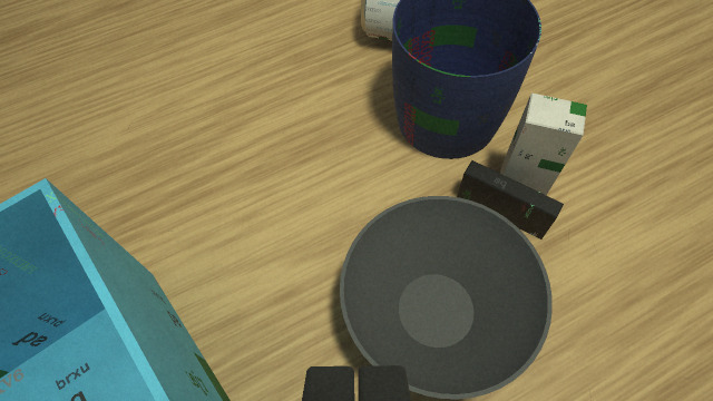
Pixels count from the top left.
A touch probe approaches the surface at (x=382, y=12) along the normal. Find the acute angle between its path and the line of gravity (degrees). 72
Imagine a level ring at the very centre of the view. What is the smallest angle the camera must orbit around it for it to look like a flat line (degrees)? 61
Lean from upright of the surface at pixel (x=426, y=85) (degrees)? 1
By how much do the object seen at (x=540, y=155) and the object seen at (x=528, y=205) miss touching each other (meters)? 0.007
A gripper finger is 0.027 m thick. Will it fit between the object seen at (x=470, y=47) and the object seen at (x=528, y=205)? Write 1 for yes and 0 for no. 0
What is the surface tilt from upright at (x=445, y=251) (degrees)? 41
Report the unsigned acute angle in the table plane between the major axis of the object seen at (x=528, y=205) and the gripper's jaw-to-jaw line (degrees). 33
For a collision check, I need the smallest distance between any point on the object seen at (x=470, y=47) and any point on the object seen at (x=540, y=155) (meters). 0.012
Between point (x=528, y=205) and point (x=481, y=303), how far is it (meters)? 0.068
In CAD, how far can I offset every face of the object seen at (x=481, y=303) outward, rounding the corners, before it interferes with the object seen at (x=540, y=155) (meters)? 0.042
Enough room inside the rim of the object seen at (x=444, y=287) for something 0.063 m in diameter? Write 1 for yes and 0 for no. 1
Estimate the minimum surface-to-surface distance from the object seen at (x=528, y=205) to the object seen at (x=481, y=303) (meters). 0.026
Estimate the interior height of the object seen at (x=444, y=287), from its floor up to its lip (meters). 0.043
